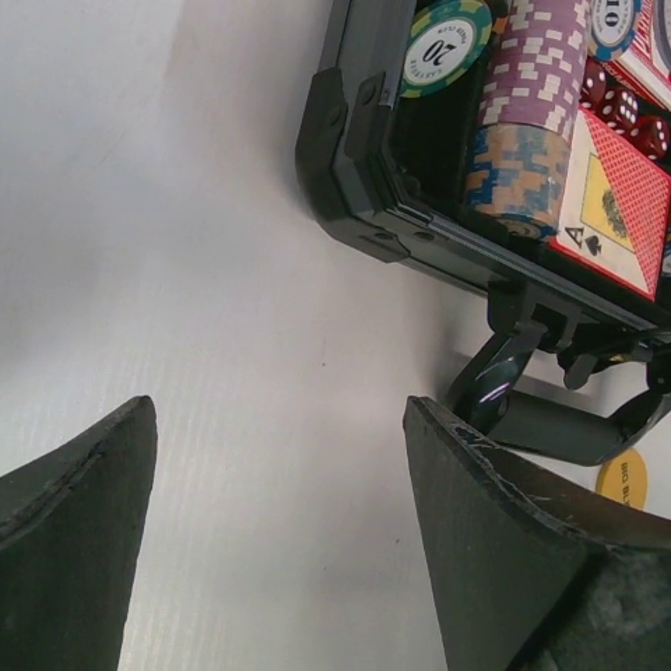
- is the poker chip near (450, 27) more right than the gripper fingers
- yes
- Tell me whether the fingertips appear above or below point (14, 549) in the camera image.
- The fingertips appear above point (14, 549) in the camera image.
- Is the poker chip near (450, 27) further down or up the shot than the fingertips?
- The poker chip near (450, 27) is further up in the shot.
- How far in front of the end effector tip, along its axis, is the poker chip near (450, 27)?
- Along the gripper's pointing direction, the poker chip near (450, 27) lies ahead of the fingertips by 5.0 inches.
